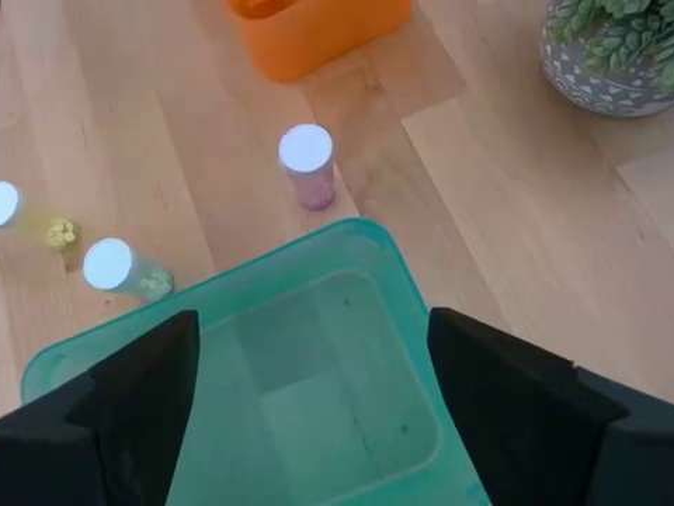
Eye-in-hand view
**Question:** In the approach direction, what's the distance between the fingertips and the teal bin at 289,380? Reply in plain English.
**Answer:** Counting only the direction the gripper points, the teal bin at 289,380 is ahead of the jaw tips by 120 millimeters.

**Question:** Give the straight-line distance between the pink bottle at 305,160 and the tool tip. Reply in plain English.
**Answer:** The pink bottle at 305,160 sits 130 millimeters from the gripper's fingertips.

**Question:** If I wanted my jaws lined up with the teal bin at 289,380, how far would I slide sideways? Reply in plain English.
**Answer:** The side offset from the fingertips to the teal bin at 289,380 works out to 2 millimeters left.

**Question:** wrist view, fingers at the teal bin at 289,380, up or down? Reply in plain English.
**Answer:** As shown by the wrist cam, the gripper reaches the teal bin at 289,380 in aim by moving down.

